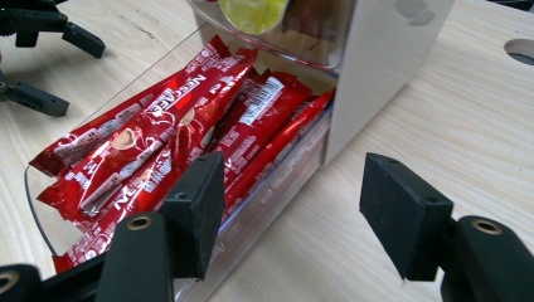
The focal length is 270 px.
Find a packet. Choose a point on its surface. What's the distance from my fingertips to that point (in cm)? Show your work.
Where the fingertips would meet: pixel (288, 166), depth ≈ 11.2 cm
Packet: pixel (69, 149), depth ≈ 16.0 cm
Forward = object depth - fingertip depth = 16.0 - 11.2 = 4.8 cm
Right of the fingertips ≈ -12.5 cm
Down from the fingertips ≈ -0.8 cm
Straight-line distance = √(forward² + right² + down²) = √(4.8² + (-12.5)² + (-0.8)²) = 13.4 cm
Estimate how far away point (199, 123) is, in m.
0.148
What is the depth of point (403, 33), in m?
0.164
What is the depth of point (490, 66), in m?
0.283
